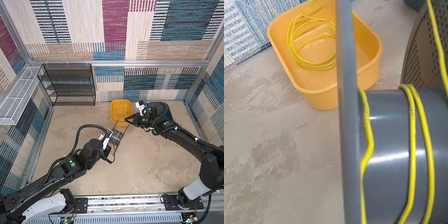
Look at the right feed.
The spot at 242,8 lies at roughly 54.7 centimeters from the camera.
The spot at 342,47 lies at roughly 7.2 centimeters from the camera.
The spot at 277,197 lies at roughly 36.9 centimeters from the camera.
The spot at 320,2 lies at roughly 53.1 centimeters from the camera.
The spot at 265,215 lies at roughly 36.0 centimeters from the camera.
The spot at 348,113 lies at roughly 6.5 centimeters from the camera.
